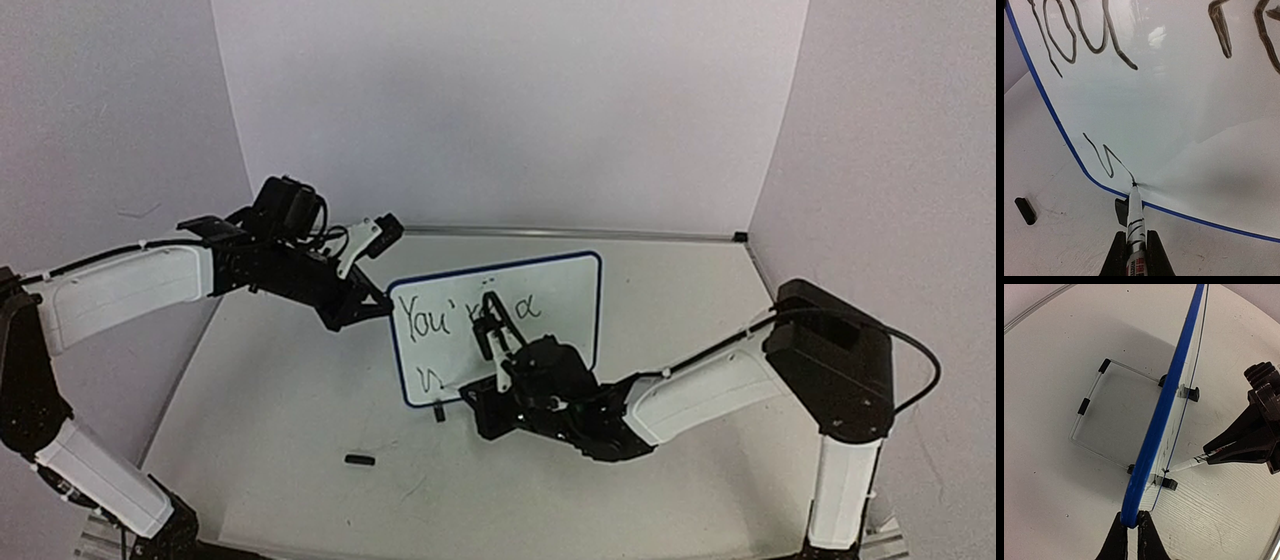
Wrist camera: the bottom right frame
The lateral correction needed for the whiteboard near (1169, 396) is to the right.
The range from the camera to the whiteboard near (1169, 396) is 7.7 cm.
